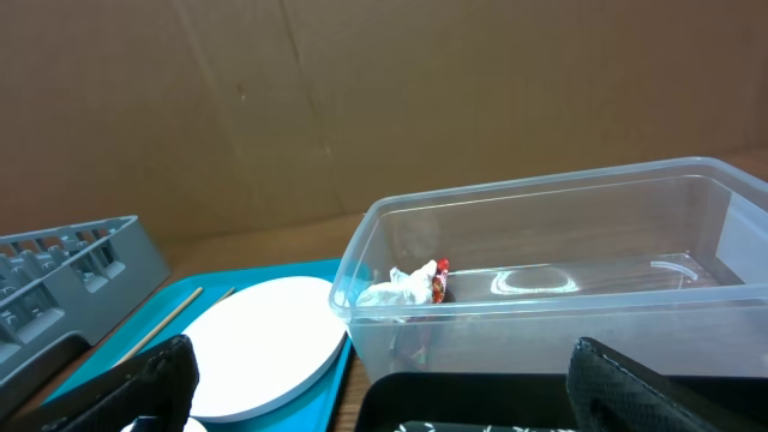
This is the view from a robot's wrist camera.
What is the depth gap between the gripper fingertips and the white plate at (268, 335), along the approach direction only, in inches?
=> Estimated 9.6 in.
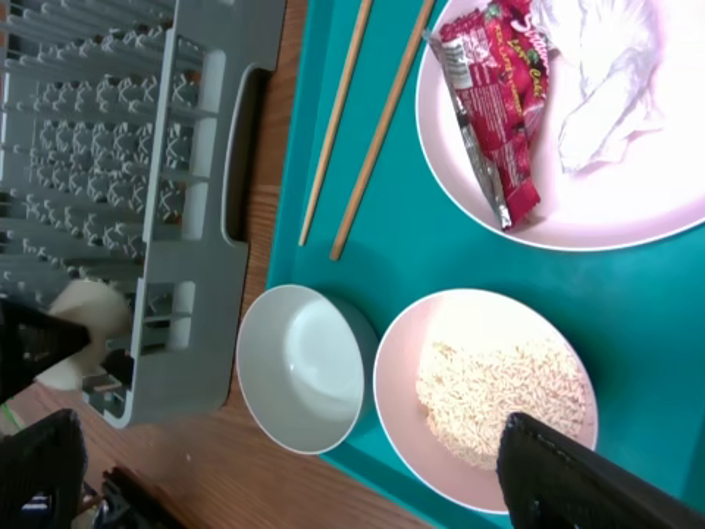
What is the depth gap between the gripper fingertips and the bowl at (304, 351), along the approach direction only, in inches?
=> Estimated 9.9 in.
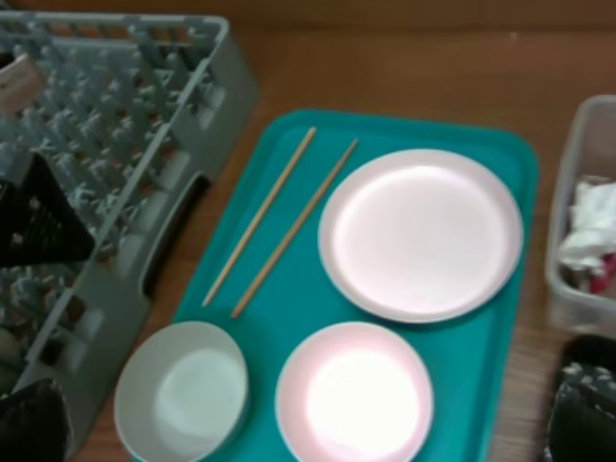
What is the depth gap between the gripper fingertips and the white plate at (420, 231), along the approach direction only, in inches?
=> Estimated 14.8 in.
